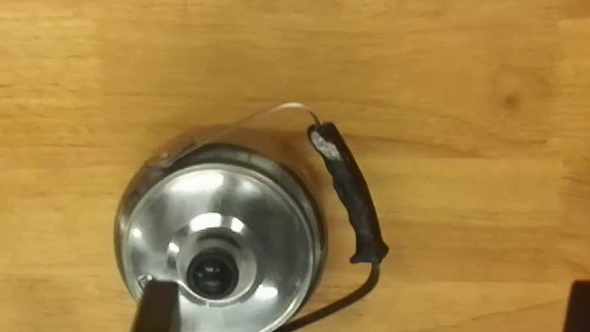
Operator: Estimate how far from the lens the lid at (x=262, y=234) is. (Unit: metres)
Robot: Approximately 0.346 m.
Operator: Guess how far point (x=87, y=105) is from the lens. (Unit: metres)
Robot: Approximately 0.410 m.
Operator: Estimate the camera's range to point (x=533, y=227). (Unit: metres)
Robot: Approximately 0.432 m.
Operator: quick q: point (x=588, y=205) under 0.2 m from the cam?
Robot: No.
Operator: How far apart, point to point, are the lid at (x=262, y=234) and point (x=533, y=227)? (Unit: metres)
Robot: Approximately 0.178 m.
Operator: Compute the depth of point (x=133, y=119) in camera coordinates. (Unit: metres)
Robot: Approximately 0.412 m.
Operator: does the camera sit more than 0.3 m from point (x=219, y=40)
Robot: Yes.
